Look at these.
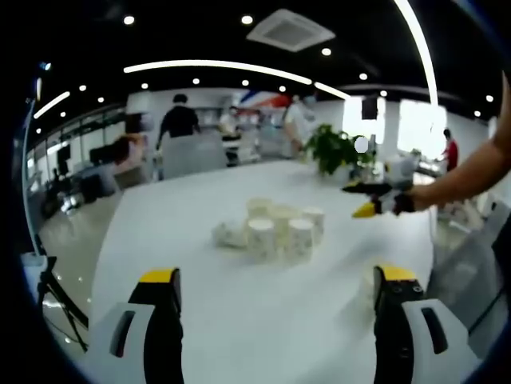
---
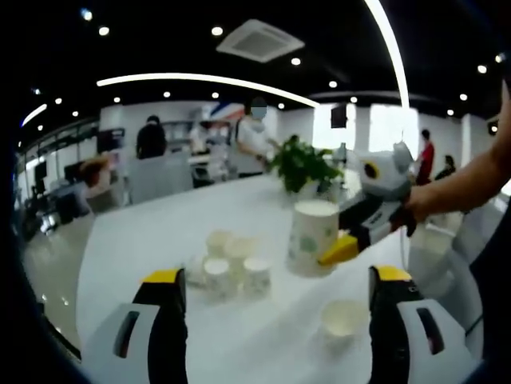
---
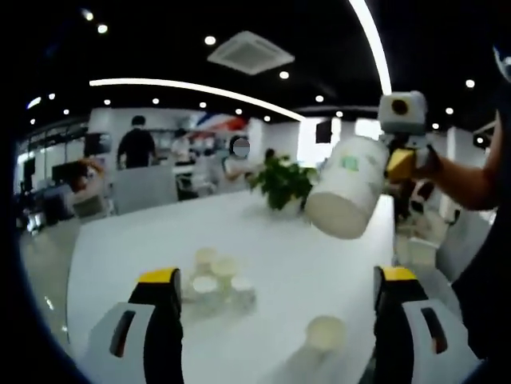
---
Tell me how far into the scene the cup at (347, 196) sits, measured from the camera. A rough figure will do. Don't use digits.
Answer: four inches
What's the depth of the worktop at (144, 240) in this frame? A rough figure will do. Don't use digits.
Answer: twenty-one inches
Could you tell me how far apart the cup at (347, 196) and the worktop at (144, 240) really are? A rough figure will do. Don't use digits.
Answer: twenty-nine inches
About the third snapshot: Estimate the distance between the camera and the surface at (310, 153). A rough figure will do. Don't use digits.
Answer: two hundred eight inches
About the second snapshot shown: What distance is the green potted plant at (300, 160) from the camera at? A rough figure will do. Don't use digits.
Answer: thirty inches
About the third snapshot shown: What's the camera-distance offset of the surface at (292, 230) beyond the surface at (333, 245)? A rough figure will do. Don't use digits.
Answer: five inches
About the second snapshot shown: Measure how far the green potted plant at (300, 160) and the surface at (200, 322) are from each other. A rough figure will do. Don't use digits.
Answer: twenty-eight inches
